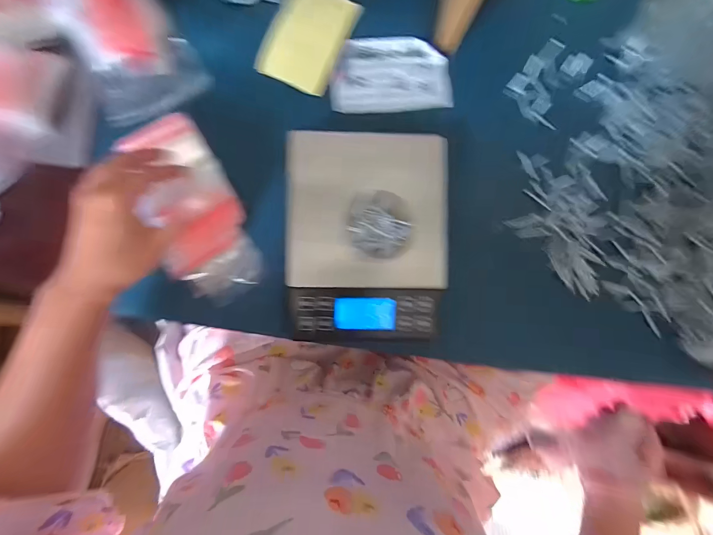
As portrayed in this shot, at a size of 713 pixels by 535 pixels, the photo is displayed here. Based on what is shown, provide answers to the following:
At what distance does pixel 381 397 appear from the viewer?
0.376 m

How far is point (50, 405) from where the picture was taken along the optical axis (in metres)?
0.253

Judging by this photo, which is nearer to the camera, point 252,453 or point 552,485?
point 252,453

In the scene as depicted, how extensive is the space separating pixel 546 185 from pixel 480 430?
321 millimetres

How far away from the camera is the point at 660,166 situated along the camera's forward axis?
1.172 feet

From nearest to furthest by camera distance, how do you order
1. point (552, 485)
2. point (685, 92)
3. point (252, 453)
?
point (252, 453) < point (685, 92) < point (552, 485)

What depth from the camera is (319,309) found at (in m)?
0.333

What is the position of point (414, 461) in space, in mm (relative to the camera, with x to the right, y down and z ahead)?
(56, 186, 303)

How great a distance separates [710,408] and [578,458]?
0.915 feet

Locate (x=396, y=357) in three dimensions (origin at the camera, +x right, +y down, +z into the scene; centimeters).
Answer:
(5.9, 13.1, 46.1)

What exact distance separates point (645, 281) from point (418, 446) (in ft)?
1.037

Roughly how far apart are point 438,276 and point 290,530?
237 millimetres

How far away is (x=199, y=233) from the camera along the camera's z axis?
0.305m

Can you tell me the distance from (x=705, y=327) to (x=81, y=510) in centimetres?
61.5

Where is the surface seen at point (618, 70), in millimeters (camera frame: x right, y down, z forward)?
(301, -226, 363)

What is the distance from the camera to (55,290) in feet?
0.801

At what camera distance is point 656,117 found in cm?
35.1

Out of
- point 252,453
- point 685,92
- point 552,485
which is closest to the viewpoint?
point 252,453

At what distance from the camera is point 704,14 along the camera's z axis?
1.054 feet

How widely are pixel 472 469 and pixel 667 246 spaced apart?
1.133ft

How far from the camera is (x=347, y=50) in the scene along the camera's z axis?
349 mm

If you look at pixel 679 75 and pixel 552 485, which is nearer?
pixel 679 75

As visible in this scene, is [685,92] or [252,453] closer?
[252,453]
